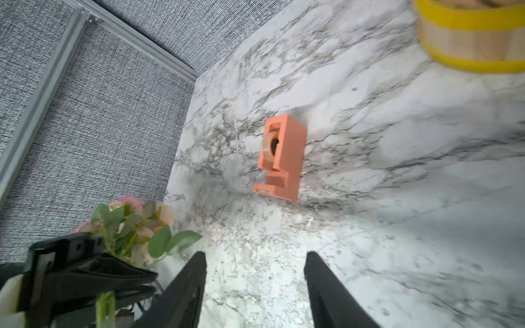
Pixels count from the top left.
- Would cropping away the right half of this picture keep the part of the yellow steamer basket at pixel 462,48 in view?
= no
- Is there more horizontal room between the yellow steamer basket at pixel 462,48 and the left edge of the photo than between it and the right edge?
= yes
